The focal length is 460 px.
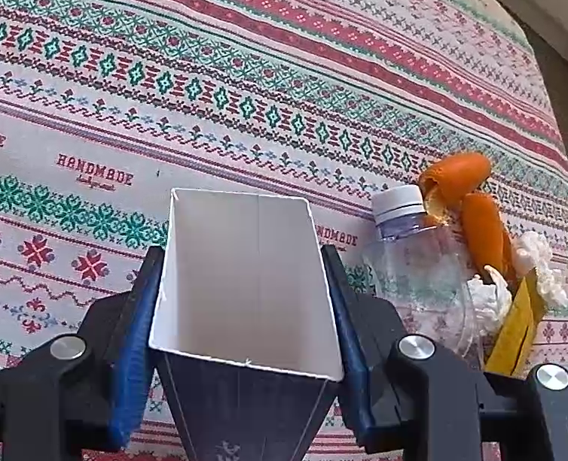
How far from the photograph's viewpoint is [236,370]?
3.46 inches

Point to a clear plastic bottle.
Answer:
(410,259)

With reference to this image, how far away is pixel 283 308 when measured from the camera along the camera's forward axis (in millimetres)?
99

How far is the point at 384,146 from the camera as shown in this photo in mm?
328

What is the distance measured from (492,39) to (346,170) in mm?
291

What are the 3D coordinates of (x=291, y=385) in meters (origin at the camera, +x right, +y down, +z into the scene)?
(0.002, 0.031, 0.090)

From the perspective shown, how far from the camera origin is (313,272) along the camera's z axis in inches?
4.21

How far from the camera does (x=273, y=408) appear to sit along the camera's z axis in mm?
99

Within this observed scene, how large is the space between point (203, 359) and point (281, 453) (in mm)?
53

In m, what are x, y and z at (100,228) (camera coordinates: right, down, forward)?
(-0.094, 0.001, 0.228)

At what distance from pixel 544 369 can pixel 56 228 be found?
219mm

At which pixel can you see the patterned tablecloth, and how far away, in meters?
[100,70], 0.247 meters

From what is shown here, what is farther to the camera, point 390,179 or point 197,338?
point 390,179

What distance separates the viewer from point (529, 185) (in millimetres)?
405

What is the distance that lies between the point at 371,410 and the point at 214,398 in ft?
0.13

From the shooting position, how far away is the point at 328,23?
33.9cm

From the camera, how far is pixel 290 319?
3.83 inches

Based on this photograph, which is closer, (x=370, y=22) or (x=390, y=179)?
(x=390, y=179)

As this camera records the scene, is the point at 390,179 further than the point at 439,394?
Yes
